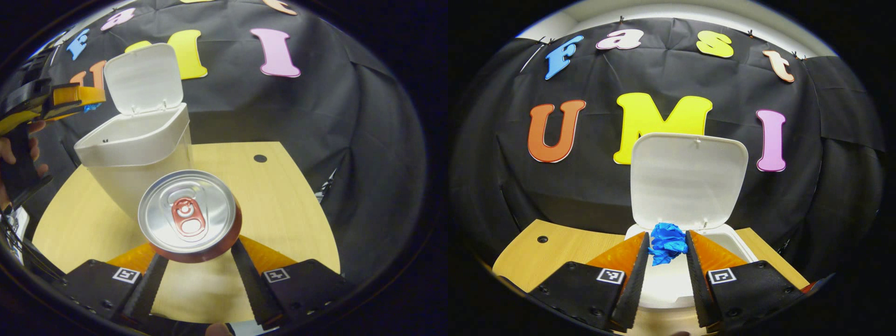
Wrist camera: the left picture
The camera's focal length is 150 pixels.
**Tell me the depth offset from the pop can located at (188,214) to the bin located at (135,144).
A) 70.3 centimeters
B) 8.2 centimeters
C) 16.7 centimeters
D) 34.3 centimeters**
B

**Tell me the depth offset from the point at (180,256) to the light wooden table located at (276,195).
A) 17.9 centimeters
B) 71.5 centimeters
C) 142.9 centimeters
D) 35.8 centimeters**
D

**Tell me the depth offset from the point at (219,237) to the point at (179,145).
A) 33.3 centimeters
B) 17.5 centimeters**
B

**Tell me the depth offset from the point at (179,163) to the point at (228,94).
A) 3.1 centimeters
B) 27.3 centimeters
C) 6.4 centimeters
D) 13.2 centimeters**
B

**Camera-to-point at (89,246) range?
A) 23.8 centimeters
B) 44.9 centimeters**
A

**How far are the light wooden table located at (276,195) and the bin located at (135,144) from each other?
A) 84.0 centimeters
B) 40.6 centimeters**
B

**Guess how far the point at (234,190) is from the lens.
A) 143.1 centimeters
B) 46.1 centimeters
C) 81.2 centimeters**
B

